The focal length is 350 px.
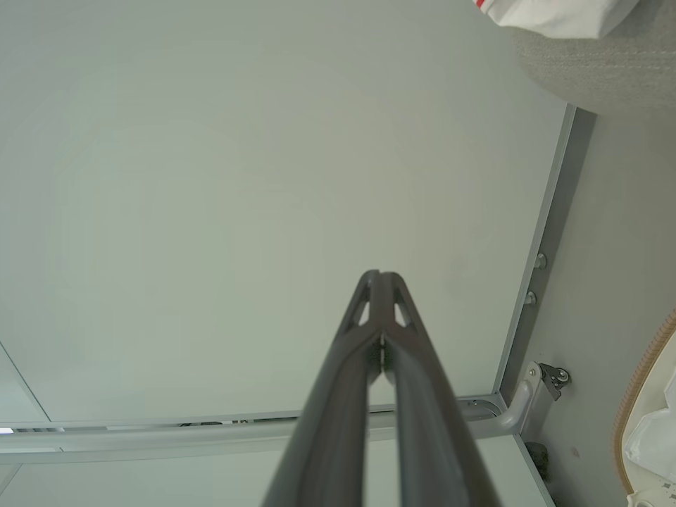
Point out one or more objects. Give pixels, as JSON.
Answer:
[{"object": "clothing", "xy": [553, 14]}]

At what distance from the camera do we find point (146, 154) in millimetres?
615

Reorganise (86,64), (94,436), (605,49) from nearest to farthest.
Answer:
(605,49)
(86,64)
(94,436)

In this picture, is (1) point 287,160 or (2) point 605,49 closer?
(2) point 605,49

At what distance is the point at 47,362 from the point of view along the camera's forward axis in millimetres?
810

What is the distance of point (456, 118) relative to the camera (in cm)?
59.1

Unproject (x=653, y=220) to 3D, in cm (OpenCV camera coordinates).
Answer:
(49.1, -5.2, 48.4)

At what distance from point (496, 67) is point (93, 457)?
114.5cm

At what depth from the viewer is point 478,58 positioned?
0.55 metres

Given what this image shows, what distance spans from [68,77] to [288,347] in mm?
637

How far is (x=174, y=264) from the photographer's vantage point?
70.9 centimetres

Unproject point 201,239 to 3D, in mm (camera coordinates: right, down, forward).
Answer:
(-262, -26, 689)

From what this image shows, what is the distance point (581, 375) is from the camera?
0.66 meters

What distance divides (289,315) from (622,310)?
64.3cm

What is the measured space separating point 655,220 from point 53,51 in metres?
0.96

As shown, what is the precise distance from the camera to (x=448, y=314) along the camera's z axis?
0.79m

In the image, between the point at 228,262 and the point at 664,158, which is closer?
the point at 664,158

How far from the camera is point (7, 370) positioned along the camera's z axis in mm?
806
